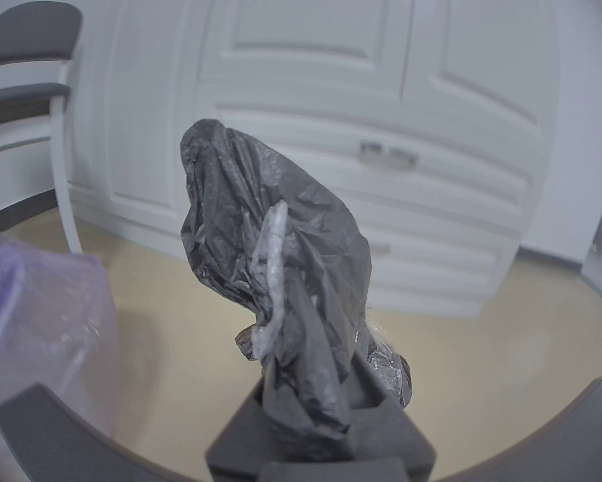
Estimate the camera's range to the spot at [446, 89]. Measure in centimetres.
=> The spot at [446, 89] appears at a camera distance of 25.3 cm.
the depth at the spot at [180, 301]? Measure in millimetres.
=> The estimated depth of the spot at [180, 301] from the camera is 413 mm.
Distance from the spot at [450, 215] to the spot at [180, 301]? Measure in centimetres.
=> The Euclidean distance from the spot at [180, 301] to the spot at [450, 215] measures 60.2 cm.
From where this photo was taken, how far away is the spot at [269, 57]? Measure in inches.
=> The estimated depth of the spot at [269, 57] from the camera is 11.2 in.
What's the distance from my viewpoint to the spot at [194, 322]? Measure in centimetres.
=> Measured from the camera, the spot at [194, 322] is 37.4 cm away.
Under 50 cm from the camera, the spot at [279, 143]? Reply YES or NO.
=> YES
